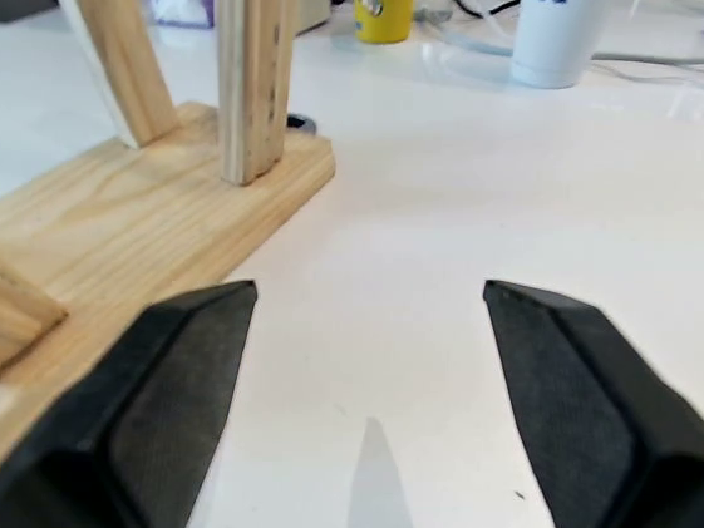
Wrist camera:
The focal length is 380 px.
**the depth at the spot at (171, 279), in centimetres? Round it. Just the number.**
17

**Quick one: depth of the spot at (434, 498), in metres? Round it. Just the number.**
0.13

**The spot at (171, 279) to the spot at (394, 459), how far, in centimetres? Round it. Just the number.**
12

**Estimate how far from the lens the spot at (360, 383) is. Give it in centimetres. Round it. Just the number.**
16

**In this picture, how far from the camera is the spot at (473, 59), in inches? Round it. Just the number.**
17

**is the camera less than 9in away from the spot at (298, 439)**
yes

